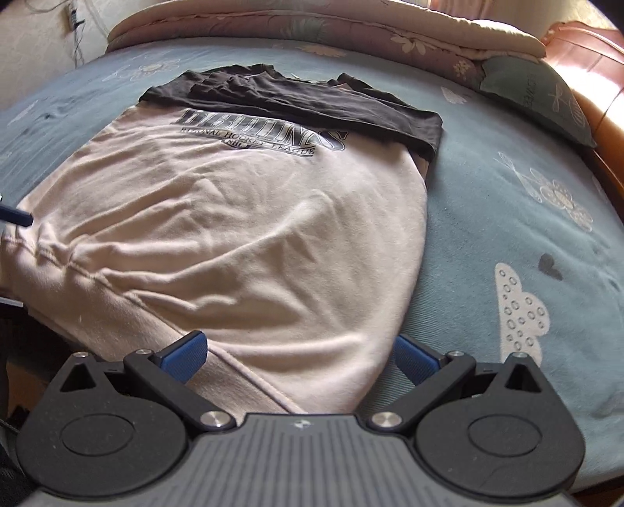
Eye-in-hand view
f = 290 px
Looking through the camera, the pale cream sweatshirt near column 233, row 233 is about 0.225 meters away.
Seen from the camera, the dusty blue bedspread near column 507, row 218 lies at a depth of 0.280 meters.
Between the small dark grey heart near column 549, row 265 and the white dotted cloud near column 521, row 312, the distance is 0.101 meters.
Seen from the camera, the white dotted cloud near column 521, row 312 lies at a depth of 0.205 meters.
